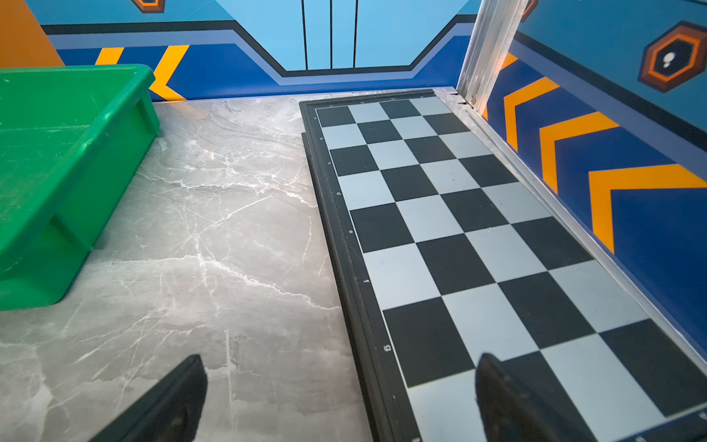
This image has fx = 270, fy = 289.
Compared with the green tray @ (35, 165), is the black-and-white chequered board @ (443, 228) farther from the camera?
no
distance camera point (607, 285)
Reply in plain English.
From the viewpoint of this photo, point (607, 285) is 6.7 inches away.
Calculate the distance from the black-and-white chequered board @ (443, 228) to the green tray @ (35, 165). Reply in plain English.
Measured in 3D, the distance from the black-and-white chequered board @ (443, 228) to the green tray @ (35, 165) is 15.9 inches.
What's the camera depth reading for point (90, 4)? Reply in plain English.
The scene depth at point (90, 4) is 12.1 inches.
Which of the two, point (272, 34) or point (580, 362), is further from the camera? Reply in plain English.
Comparing point (580, 362) and point (272, 34), the more distant object is point (272, 34).
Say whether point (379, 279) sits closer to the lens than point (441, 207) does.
yes
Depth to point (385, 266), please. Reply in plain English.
The distance from the camera to point (385, 266) is 6.6 inches.
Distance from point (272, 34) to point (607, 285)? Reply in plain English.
The vector from point (607, 285) to point (272, 34) has a length of 16.9 inches.
